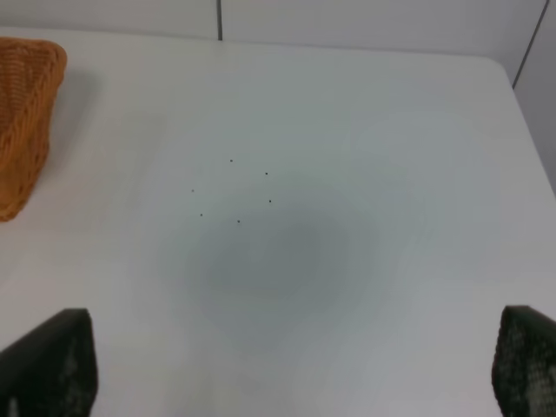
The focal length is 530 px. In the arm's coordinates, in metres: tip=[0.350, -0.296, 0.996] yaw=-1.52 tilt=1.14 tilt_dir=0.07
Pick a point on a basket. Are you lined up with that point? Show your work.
Basket: at (22, 122)
Where the gripper would land, going straight down: below the picture
Offset right in the picture ≈ -0.213 m
Offset up in the picture ≈ 0.298 m
Picture right, in the arm's axes = (cos(yaw), sin(yaw)) = (cos(-1.52), sin(-1.52)) = (0.051, -0.999)
Picture up, in the arm's axes = (-sin(yaw), cos(yaw)) = (0.999, 0.051)
Move = offset right × picture right + offset up × picture up = -0.213 × (0.051, -0.999) + 0.298 × (0.999, 0.051) = (0.287, 0.228) m
New position = tip + move = (0.350, -0.296) + (0.287, 0.228) = (0.637, -0.068) m
Length of the move = √(0.287² + 0.228²) = 0.367 m
Lined up (within 0.02 m)? 0.367 ≥ 0.02, so no
